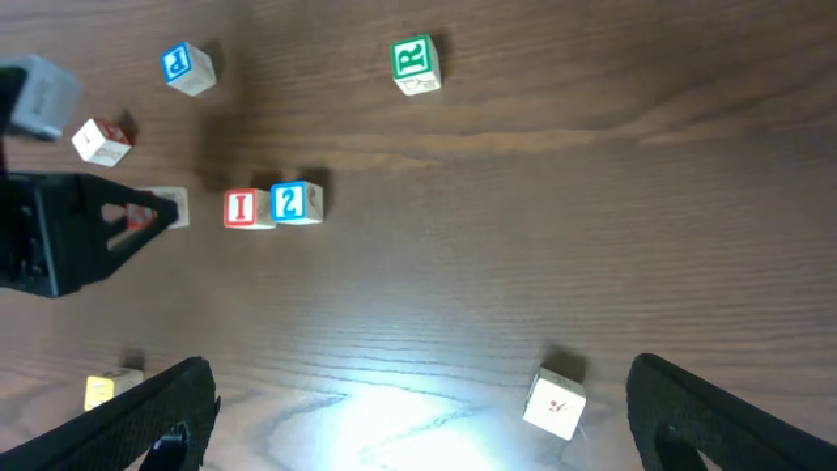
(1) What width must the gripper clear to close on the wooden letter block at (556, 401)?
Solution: 33 millimetres.
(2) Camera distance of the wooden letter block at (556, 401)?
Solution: 268 millimetres.
